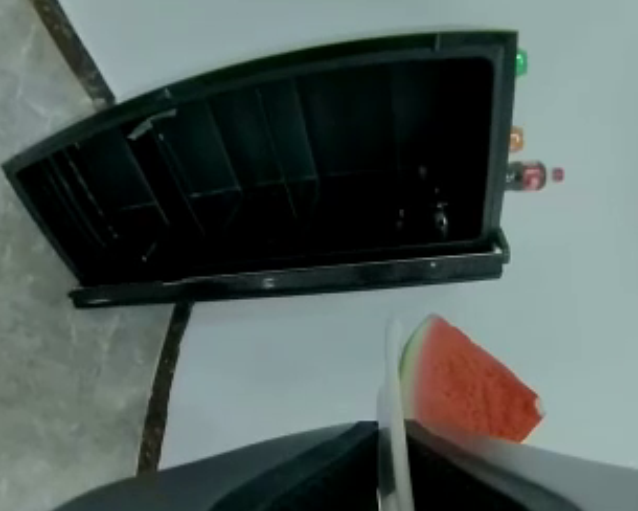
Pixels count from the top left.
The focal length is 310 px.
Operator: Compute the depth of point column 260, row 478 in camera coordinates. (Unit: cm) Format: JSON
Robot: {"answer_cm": 6.5}
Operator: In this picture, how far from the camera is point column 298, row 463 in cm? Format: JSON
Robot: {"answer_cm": 7.3}
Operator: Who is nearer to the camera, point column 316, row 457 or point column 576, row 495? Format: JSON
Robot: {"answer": "point column 576, row 495"}
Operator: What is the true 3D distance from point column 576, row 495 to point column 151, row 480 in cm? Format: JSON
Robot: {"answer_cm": 9.2}
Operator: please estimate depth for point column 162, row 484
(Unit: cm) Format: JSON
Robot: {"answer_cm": 6.1}
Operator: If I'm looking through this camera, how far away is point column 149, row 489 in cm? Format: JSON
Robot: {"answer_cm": 5.9}
